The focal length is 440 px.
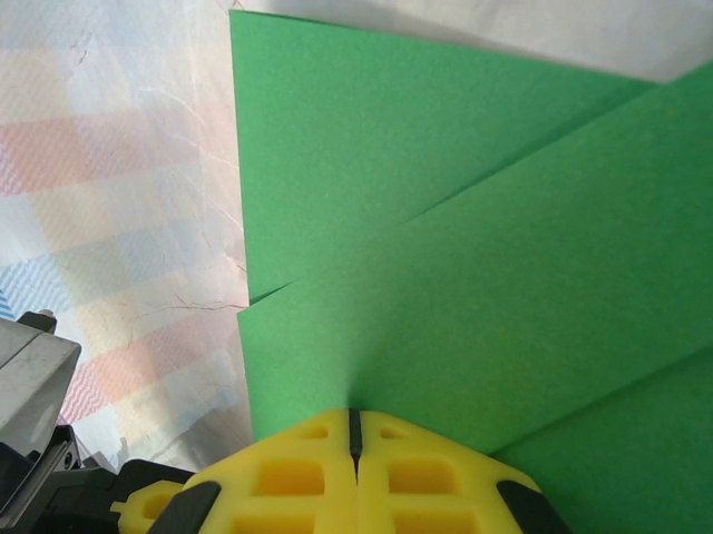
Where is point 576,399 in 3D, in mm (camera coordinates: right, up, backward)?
(30, -17, -57)

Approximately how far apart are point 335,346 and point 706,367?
0.06 meters

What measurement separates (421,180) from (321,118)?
0.02 metres

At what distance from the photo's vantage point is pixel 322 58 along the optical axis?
0.07 meters

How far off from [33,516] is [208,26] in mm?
143

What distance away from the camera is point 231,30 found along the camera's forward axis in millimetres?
78

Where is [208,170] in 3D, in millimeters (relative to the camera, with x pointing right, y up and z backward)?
(-33, 23, -102)

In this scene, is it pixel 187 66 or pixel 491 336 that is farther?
pixel 187 66

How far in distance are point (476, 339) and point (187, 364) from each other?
123 mm

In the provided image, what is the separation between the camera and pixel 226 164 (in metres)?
0.10

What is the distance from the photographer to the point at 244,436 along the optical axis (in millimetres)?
144

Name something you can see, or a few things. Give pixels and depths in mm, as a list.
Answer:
- paper [468, 256]: 61 mm

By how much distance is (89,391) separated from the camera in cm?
33.1

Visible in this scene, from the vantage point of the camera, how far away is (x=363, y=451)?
0.07 meters

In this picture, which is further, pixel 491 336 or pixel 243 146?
pixel 243 146

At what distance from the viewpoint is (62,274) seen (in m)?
0.25

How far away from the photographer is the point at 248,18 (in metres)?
0.07

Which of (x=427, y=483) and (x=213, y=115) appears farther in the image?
(x=213, y=115)
